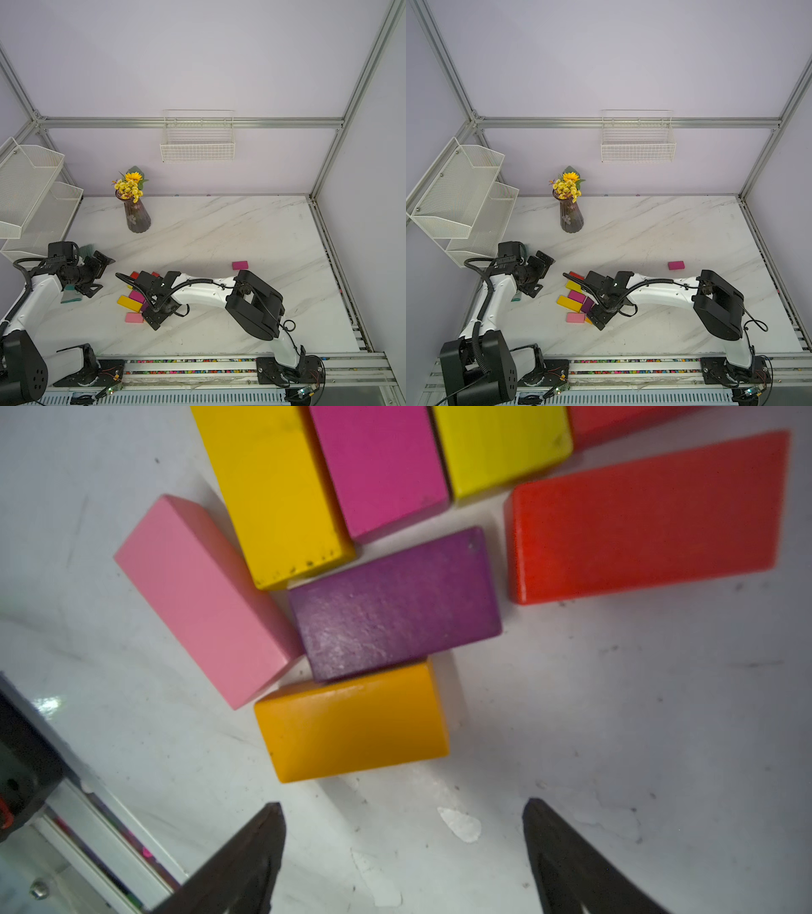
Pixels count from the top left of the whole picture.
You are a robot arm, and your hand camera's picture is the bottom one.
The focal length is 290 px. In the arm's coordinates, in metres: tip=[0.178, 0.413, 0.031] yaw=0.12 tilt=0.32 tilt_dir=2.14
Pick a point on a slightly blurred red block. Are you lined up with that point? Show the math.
Slightly blurred red block: pixel (646, 515)
Going straight down, the gripper lands at: (408, 787)
Gap right in the picture: about 0.059 m
Gap up in the picture: about 0.086 m
Picture right, in the arm's axes = (cos(yaw), sin(yaw)) = (cos(0.12), sin(0.12)) = (0.993, 0.120)
Picture up, in the arm's axes = (-sin(yaw), cos(yaw)) = (-0.120, 0.993)
Move = gap right * picture right + gap up * picture up = 0.059 * (0.993, 0.120) + 0.086 * (-0.120, 0.993) = (0.048, 0.092) m
Goal = tip + move = (0.178, 0.413) + (0.048, 0.092) = (0.226, 0.505) m
Length of the move = sqrt(0.048^2 + 0.092^2) = 0.104 m
Lined up (within 0.02 m)? 0.104 >= 0.02, so no
